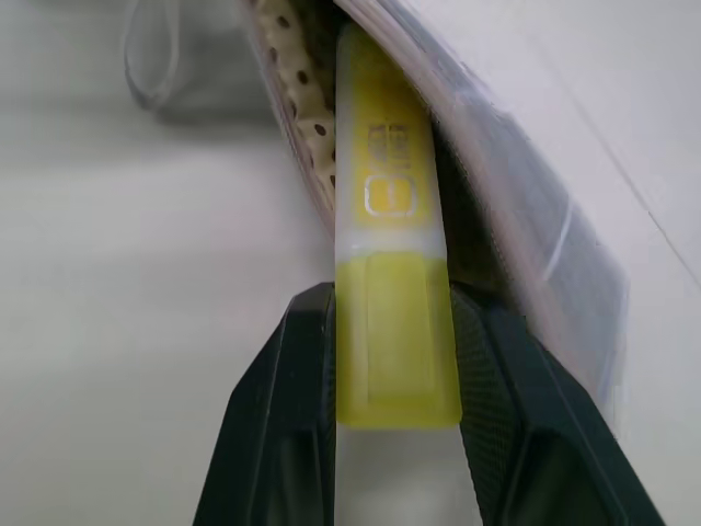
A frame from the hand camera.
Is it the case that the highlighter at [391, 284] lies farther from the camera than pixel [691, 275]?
Nope
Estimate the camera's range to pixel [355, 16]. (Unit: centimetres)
10.2 centimetres
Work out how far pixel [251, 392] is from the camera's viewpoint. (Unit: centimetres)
6.4 centimetres
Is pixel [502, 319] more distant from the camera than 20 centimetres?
Nope
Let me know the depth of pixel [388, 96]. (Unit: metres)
0.110 metres
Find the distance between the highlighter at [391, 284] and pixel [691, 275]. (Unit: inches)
9.1 inches
